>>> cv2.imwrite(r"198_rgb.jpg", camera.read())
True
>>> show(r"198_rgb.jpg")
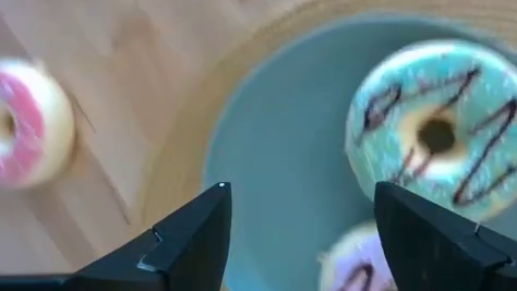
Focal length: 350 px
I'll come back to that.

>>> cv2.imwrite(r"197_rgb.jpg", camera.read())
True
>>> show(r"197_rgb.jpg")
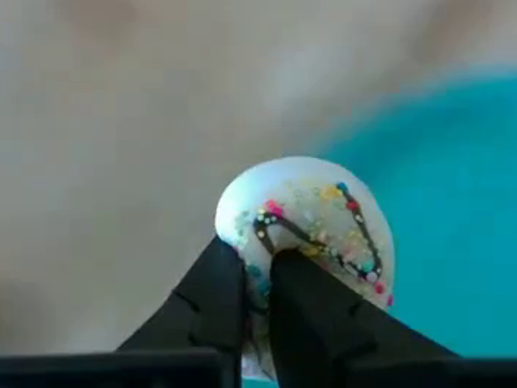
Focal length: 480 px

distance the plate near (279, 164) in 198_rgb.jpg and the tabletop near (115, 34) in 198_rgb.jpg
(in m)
0.134 metres.
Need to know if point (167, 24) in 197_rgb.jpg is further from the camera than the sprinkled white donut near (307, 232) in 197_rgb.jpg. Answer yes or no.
Yes.
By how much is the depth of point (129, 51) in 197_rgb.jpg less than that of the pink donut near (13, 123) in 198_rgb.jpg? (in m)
0.071 metres.
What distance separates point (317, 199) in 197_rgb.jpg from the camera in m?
0.102 metres.
